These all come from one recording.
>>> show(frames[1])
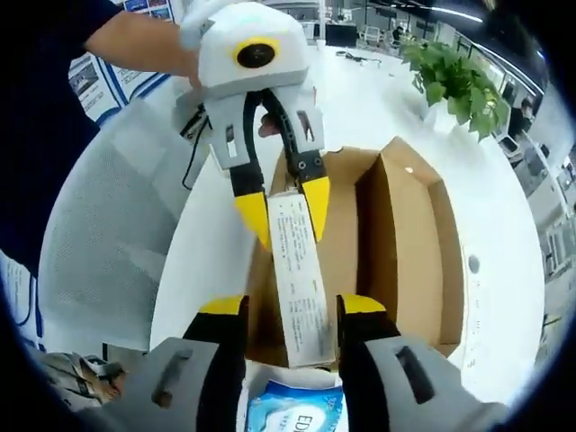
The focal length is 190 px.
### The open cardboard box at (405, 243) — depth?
About 7.7 in.

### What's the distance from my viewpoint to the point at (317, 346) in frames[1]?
About 3.0 in.

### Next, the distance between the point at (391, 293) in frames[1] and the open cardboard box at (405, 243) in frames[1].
About 2.5 in.

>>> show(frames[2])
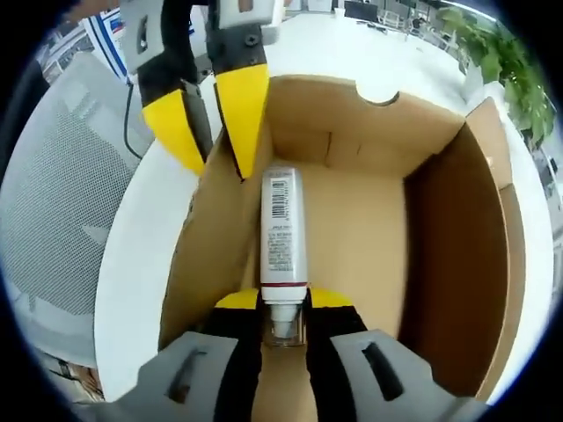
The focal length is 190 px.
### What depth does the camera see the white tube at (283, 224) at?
About 4.5 in.

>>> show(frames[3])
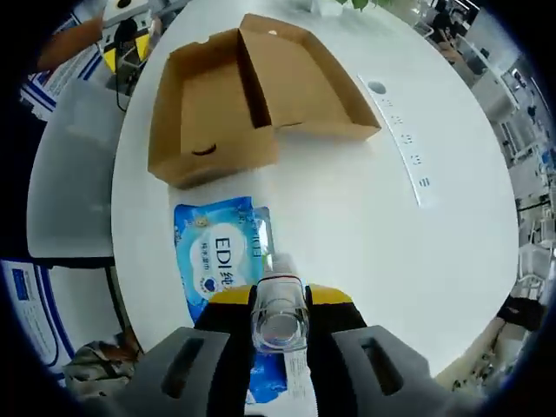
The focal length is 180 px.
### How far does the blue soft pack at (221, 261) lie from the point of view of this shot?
About 8.0 in.

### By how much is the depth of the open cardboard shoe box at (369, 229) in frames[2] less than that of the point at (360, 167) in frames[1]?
6.1 in.

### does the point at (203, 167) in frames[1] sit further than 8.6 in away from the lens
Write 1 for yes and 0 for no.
1

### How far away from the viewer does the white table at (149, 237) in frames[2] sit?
About 6.1 in.

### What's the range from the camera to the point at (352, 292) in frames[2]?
About 4.7 in.

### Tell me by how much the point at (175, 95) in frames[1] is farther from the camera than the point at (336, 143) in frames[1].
About 39.6 in.

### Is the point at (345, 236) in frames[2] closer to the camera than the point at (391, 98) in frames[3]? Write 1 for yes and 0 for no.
1

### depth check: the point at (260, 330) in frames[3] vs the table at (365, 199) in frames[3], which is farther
The table at (365, 199) in frames[3].

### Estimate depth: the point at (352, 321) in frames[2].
About 2.6 in.

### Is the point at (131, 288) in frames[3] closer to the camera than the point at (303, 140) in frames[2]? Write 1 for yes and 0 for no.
0

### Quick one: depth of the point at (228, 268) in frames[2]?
About 4.1 in.

